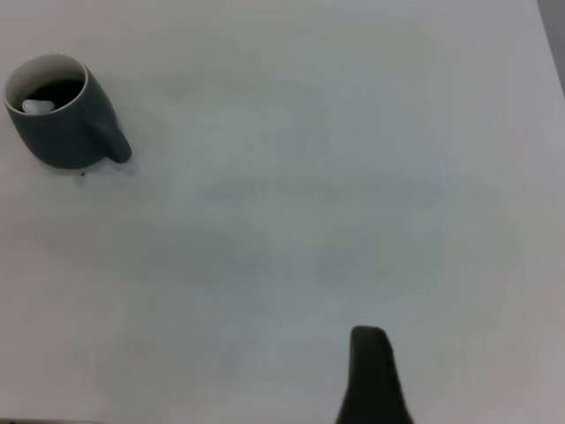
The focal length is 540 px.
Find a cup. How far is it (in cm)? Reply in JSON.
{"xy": [66, 132], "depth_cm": 51.1}
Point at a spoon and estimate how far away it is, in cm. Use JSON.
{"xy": [36, 108], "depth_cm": 51.2}
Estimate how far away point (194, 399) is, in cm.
44.3
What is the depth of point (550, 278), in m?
0.498
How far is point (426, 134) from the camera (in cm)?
57.7
